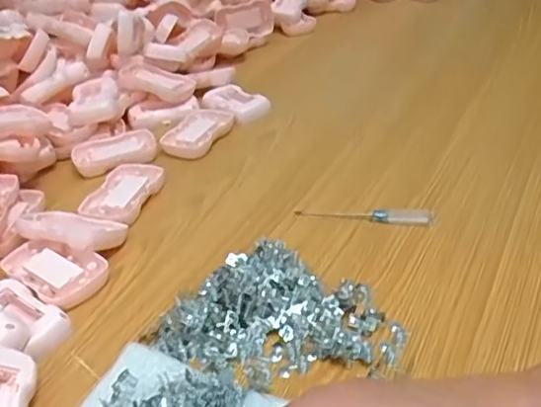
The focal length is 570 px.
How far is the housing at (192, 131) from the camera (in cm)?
65.3
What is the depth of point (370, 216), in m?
0.501
